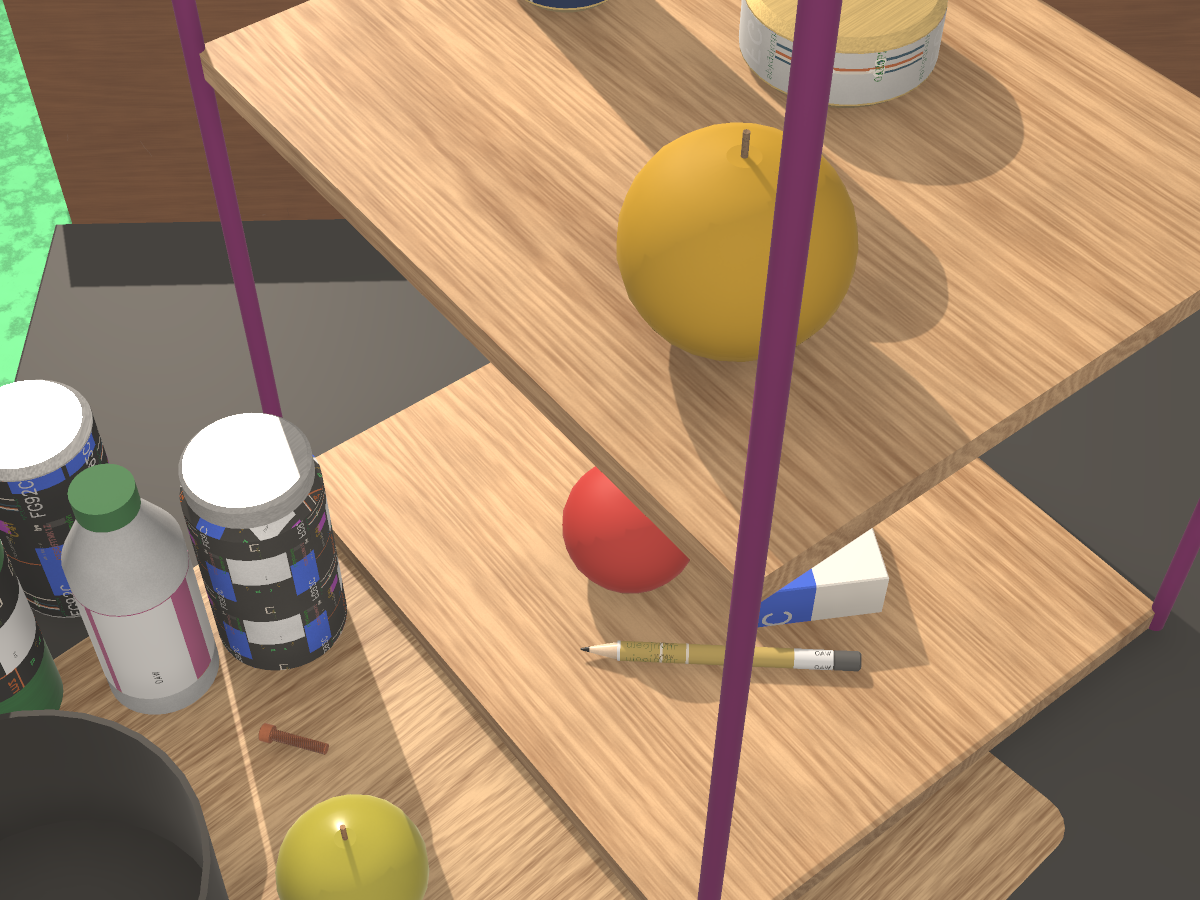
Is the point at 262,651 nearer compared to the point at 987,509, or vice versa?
the point at 262,651

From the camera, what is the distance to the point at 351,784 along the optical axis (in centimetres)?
82.4

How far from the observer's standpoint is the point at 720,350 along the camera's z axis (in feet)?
1.860

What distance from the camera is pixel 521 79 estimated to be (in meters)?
0.705

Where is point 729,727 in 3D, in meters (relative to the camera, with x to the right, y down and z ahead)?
(0.046, 0.098, 0.589)

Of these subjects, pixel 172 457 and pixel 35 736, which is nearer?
pixel 35 736

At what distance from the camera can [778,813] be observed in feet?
2.623

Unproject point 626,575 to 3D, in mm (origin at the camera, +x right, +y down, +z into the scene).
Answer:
(13, 64, 845)

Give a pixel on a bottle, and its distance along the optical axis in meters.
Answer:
(137, 594), 0.774 meters

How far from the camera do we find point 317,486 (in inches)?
31.39

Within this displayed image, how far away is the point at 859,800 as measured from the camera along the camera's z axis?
804 mm

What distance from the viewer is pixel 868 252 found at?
0.636m

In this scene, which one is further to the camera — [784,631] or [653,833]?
[784,631]

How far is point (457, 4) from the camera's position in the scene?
740 mm

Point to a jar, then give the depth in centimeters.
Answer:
(263,540), 77.9 centimeters

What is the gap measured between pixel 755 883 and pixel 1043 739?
175mm

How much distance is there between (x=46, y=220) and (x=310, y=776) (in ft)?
5.746

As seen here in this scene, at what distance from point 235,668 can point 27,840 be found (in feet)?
0.431

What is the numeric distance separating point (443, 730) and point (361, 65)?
1.096 feet
